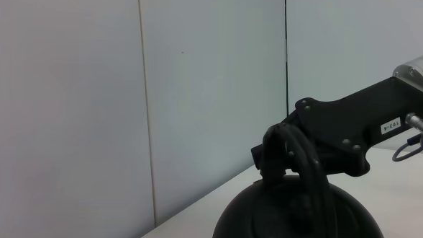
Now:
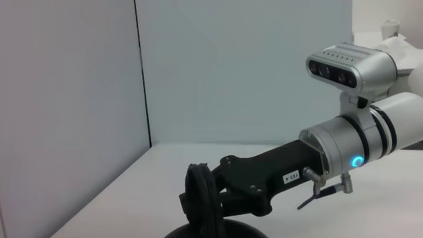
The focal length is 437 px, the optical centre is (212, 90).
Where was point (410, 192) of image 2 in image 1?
out of view
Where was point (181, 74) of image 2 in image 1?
[327, 68]
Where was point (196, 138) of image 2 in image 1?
hidden
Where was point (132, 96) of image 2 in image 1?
[274, 86]
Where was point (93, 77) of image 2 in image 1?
[240, 60]
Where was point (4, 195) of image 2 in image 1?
[157, 154]
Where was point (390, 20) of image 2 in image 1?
out of view
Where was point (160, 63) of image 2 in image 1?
[306, 55]
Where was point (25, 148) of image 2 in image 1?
[177, 115]
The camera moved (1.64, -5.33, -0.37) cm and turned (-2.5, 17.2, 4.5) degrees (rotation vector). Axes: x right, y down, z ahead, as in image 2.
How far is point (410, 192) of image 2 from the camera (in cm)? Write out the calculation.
In image 1: out of view, so can't triangulate
Depth ≈ 60.8 cm
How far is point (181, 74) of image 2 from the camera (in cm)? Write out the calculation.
In image 1: (327, 68)
Lens distortion: small
Without the rotation = (327, 68) rotated by (2.5, -17.2, -4.5) degrees = (191, 46)
Shift in y = 46 − 74 = -28 px
Pixels from centre = 46 − 90 = -44 px
Depth = (focal length × move down − pixels from centre × move ahead) / shift = (437 × (-5.33) − (-44) × (-0.37)) / (-28) = (-2329.21 − 16.28) / (-28) = -2345.49 / (-28) = 83.8 cm
